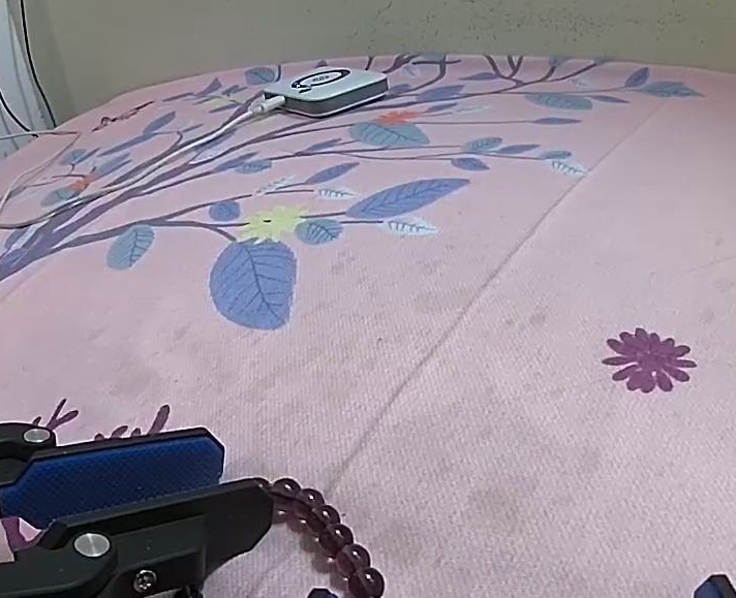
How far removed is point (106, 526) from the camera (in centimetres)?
10.9

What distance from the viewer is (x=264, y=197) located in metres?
0.31

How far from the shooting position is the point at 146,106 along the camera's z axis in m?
0.61

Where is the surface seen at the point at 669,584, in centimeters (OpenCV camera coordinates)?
(6.0, 5.7, 10.8)

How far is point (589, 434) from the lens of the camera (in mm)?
146

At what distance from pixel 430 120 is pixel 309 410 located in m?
0.24

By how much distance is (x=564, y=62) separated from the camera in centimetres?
43.4

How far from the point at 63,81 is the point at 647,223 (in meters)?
0.78

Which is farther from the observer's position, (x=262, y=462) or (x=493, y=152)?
(x=493, y=152)

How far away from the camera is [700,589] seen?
0.10 m

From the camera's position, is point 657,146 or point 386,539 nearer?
point 386,539

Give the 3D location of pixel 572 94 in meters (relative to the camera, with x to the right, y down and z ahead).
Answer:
(0.124, -0.138, 0.384)

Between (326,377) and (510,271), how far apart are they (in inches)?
2.89

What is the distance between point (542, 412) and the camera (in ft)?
0.51

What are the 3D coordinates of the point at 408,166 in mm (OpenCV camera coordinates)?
(18, -65, 307)

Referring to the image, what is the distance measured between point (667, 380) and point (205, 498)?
120 mm

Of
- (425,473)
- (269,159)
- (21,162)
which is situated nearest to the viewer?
(425,473)

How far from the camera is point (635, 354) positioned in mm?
166

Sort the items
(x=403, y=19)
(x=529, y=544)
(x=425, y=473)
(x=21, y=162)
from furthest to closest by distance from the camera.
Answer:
1. (x=21, y=162)
2. (x=403, y=19)
3. (x=425, y=473)
4. (x=529, y=544)

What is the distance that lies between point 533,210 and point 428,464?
0.13 m

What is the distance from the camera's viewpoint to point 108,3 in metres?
0.63

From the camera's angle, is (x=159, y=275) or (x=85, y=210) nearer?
(x=159, y=275)

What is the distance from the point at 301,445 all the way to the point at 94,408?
3.39 inches
